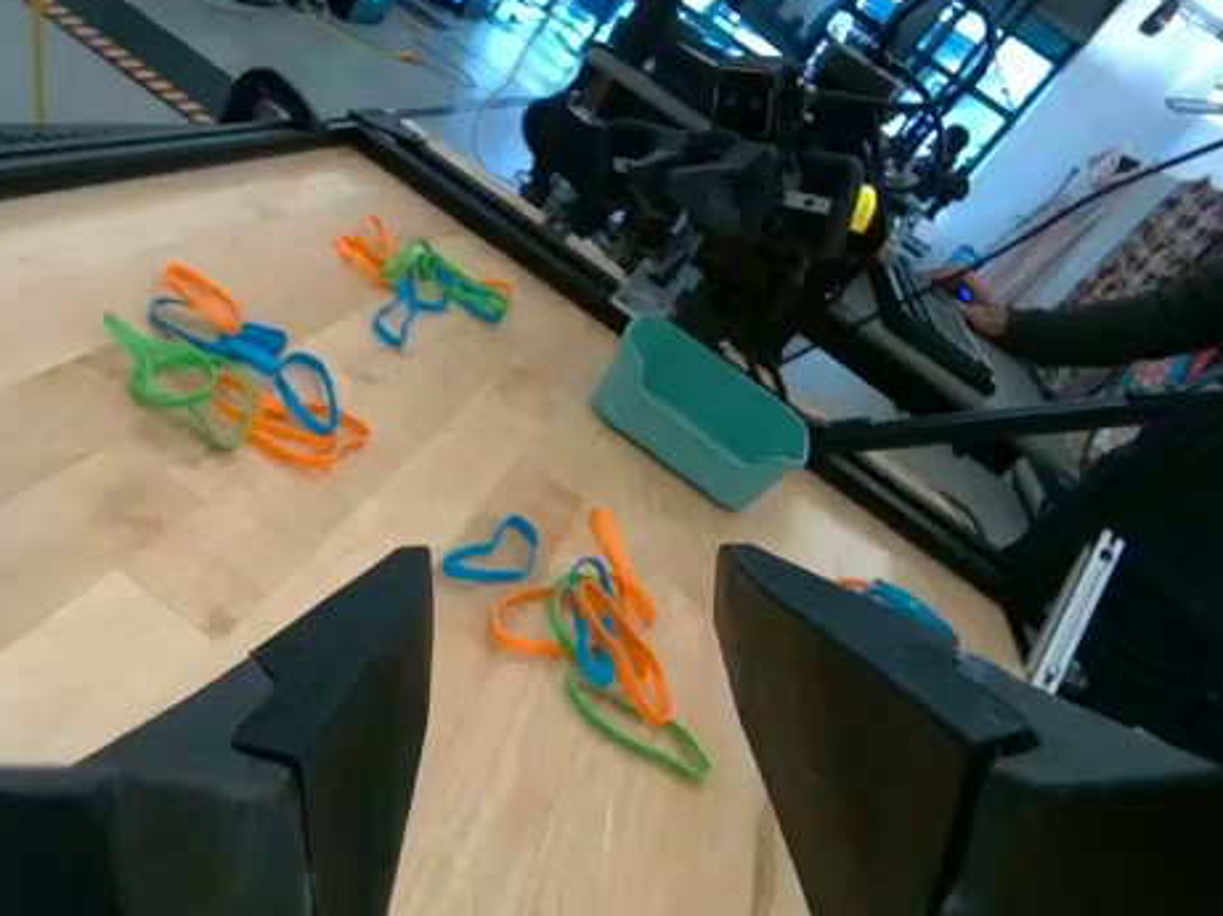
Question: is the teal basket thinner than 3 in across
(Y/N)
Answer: N

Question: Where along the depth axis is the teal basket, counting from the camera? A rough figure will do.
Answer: 23 in

